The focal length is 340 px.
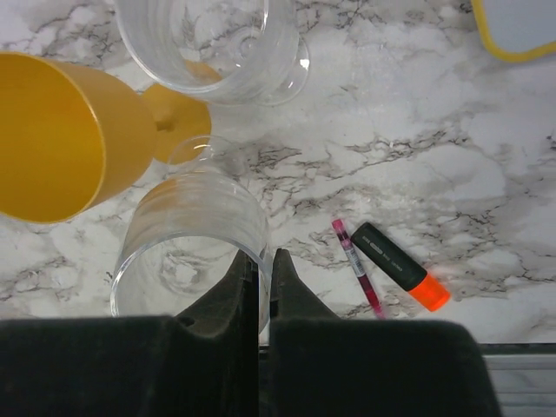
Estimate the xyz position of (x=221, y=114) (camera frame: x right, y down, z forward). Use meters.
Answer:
(-0.054, -0.087, 0.306)

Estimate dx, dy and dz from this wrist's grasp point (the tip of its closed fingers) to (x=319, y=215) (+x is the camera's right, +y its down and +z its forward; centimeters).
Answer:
(4.2, -1.6, 17.2)

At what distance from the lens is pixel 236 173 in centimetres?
32.0

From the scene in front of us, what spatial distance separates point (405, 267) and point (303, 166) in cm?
13.0

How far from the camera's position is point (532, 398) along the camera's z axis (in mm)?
346

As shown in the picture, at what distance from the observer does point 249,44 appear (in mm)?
285

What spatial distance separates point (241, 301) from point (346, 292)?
10.73 inches

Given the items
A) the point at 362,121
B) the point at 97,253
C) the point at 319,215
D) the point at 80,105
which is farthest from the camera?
the point at 97,253

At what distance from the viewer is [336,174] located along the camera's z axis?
30.8 centimetres

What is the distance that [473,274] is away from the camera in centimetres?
31.8

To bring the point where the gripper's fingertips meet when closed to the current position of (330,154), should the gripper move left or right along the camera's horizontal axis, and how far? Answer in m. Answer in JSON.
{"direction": "right", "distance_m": 0.050}

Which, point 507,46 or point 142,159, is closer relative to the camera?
point 142,159

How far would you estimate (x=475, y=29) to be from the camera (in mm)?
261

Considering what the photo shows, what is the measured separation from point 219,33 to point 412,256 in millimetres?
264

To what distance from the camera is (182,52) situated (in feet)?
0.97

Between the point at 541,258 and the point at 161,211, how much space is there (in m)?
0.33

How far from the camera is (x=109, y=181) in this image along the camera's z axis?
169 mm

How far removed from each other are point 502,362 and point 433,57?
11.91 inches

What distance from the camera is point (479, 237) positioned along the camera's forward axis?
0.31 m

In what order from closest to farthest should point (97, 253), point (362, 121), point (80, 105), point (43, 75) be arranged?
1. point (43, 75)
2. point (80, 105)
3. point (362, 121)
4. point (97, 253)

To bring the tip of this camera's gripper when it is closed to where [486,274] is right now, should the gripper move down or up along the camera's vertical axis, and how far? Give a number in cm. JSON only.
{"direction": "down", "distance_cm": 4.0}

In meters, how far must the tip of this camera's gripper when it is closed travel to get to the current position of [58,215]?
0.12

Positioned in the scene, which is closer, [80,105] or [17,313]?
[80,105]

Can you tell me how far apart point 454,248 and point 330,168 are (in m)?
0.14

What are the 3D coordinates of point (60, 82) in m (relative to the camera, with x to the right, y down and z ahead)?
(-0.124, -0.072, 0.189)

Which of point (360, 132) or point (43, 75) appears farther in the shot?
point (360, 132)

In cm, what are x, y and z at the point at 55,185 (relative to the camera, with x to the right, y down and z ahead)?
(-12.9, -1.5, 19.3)
